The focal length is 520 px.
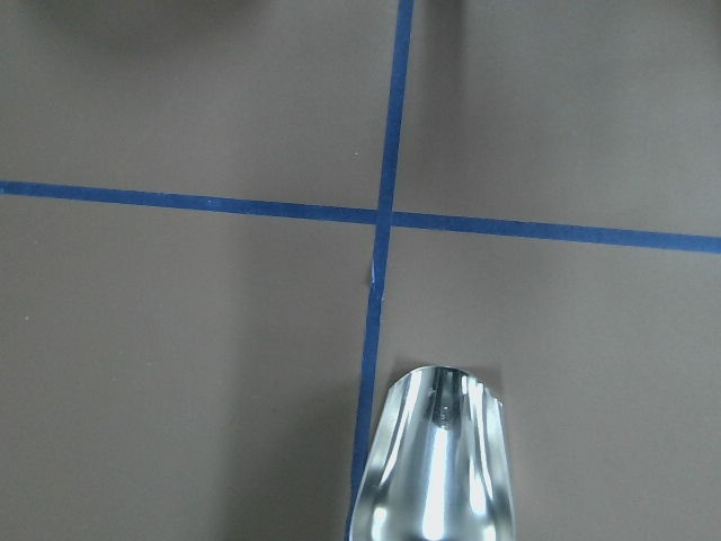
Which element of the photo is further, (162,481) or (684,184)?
(162,481)

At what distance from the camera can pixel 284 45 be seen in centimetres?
35.7

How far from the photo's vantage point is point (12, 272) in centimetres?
38.7

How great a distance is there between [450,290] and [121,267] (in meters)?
0.234

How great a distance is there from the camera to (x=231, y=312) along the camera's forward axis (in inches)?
14.38

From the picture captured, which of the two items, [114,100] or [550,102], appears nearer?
[550,102]

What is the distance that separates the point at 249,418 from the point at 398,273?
0.146 metres

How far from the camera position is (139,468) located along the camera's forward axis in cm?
37.6

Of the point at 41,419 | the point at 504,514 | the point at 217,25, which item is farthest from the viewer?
the point at 41,419

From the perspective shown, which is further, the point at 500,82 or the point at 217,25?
the point at 217,25

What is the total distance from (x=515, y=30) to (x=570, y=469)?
11.25 inches

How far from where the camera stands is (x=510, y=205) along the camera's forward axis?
0.339 m

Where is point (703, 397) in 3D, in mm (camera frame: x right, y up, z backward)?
(214, -80, -325)

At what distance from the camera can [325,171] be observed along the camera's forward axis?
35.5 cm

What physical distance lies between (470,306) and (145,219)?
0.235 m

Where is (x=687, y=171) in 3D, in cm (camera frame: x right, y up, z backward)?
(20.3, 6.0, -32.4)

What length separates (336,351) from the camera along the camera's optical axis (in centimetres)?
35.6

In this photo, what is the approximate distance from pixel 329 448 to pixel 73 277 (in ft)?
0.731

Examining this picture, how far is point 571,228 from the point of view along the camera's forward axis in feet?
1.095

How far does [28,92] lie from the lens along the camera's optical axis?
15.08 inches

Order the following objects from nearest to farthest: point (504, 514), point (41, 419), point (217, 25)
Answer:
1. point (504, 514)
2. point (217, 25)
3. point (41, 419)

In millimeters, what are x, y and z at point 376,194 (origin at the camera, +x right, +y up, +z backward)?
(10, 50, -350)

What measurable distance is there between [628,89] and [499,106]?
0.079 metres
